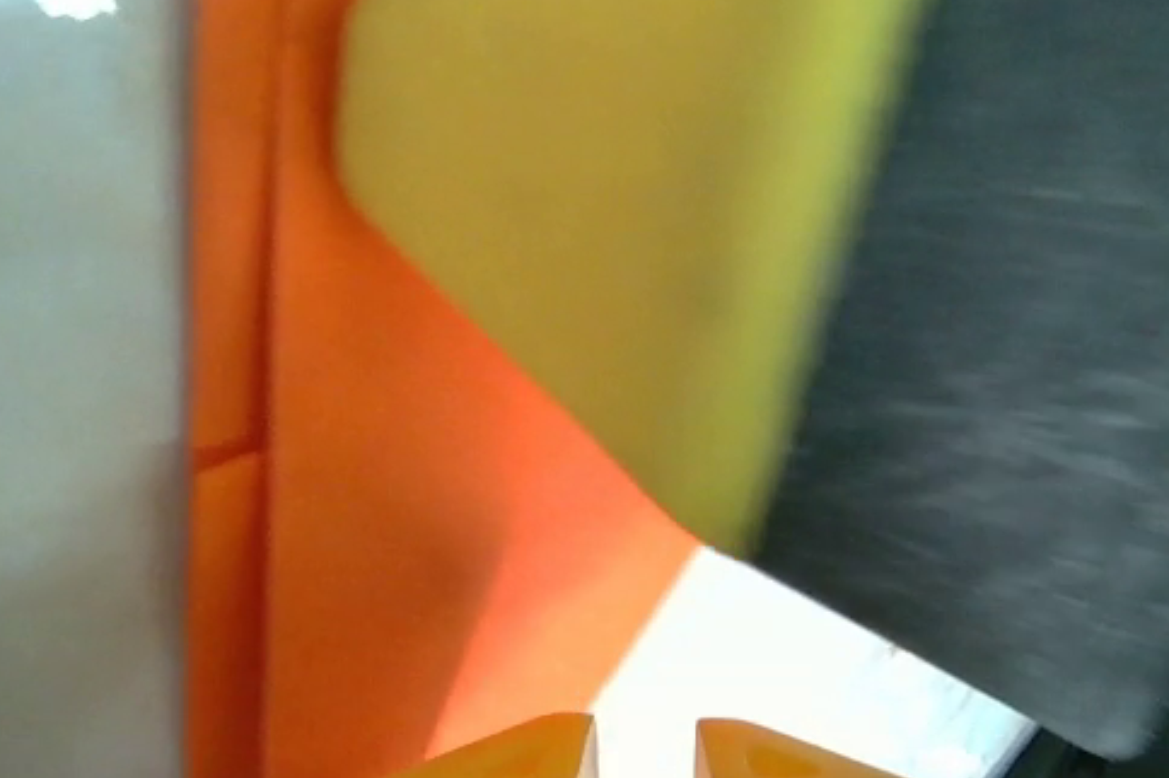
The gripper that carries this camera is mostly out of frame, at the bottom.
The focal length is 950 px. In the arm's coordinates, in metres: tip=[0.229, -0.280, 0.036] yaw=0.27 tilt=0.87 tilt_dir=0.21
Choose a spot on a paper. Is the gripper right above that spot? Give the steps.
Paper: pixel (416, 527)
Going straight down, the gripper lands at: (496, 656)
Error right in the image ≈ -0.008 m
Error up in the image ≈ 0.021 m
Image right, in the arm's axes = (cos(yaw), sin(yaw)) = (cos(0.27), sin(0.27)) = (0.964, 0.267)
Image up, in the arm's axes = (-sin(yaw), cos(yaw)) = (-0.267, 0.964)
Move = error right · image right + error up · image up = -0.008 · (0.964, 0.267) + 0.021 · (-0.267, 0.964) = (-0.013, 0.018) m
New position = tip + move = (0.229, -0.280) + (-0.013, 0.018) = (0.216, -0.262) m
Length of the move = √((-0.013)² + 0.018²) = 0.022 m
Lined up (within 0.02 m)? 0.022 ≥ 0.02, so no
